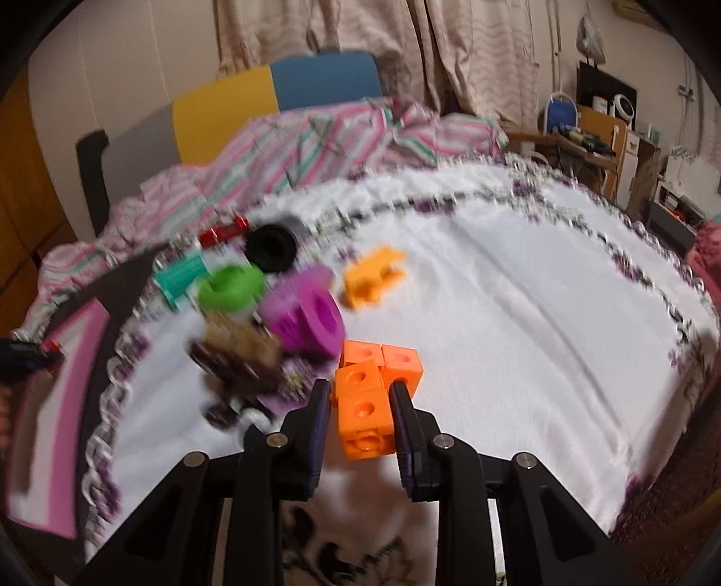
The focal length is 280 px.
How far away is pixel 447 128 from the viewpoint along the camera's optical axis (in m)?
0.494

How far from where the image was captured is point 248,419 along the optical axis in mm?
159

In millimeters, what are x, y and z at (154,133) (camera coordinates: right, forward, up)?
(-738, 625, 656)

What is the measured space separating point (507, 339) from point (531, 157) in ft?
3.170

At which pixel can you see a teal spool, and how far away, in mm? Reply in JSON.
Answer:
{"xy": [180, 279], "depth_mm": 249}

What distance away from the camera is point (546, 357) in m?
0.163

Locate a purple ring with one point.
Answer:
[306, 315]

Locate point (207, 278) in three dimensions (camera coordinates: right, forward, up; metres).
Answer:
(-0.135, 0.221, 0.033)

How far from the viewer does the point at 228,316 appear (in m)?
0.211

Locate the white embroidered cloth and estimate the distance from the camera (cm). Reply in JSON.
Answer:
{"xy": [518, 315], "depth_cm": 19.4}

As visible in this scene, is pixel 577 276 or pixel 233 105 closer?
pixel 577 276

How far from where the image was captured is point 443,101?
93.1cm

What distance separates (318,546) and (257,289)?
7.56 inches

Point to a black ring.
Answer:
[270, 248]

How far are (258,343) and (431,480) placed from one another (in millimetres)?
121

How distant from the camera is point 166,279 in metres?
0.236

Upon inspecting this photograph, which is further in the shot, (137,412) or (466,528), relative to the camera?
(137,412)

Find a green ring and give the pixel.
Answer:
(232,288)

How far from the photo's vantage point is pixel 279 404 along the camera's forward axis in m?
0.166

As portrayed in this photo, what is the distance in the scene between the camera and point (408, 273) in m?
0.249

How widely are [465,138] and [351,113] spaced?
263mm

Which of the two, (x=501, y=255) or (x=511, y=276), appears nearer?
(x=511, y=276)
